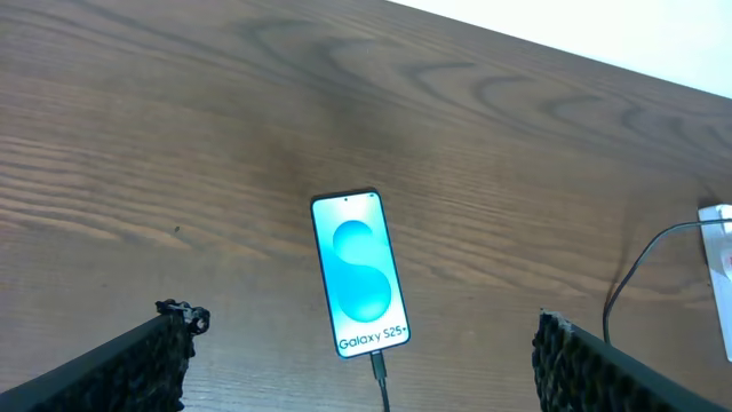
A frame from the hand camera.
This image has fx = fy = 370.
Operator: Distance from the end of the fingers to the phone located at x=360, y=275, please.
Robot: roughly 28.1 centimetres
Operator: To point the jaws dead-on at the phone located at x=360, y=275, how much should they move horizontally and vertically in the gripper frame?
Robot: The gripper should go 0.8 centimetres to the left and 15.5 centimetres down.
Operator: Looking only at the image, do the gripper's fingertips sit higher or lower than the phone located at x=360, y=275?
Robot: In the image, the gripper's fingertips appear lower than the phone located at x=360, y=275.
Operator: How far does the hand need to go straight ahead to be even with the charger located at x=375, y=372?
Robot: Around 18.0 centimetres forward.
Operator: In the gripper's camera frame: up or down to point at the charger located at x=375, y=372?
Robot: Down, as the camera sees it.
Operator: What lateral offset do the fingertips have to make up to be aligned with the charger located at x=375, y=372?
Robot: My estimate is 0.7 centimetres to the right.
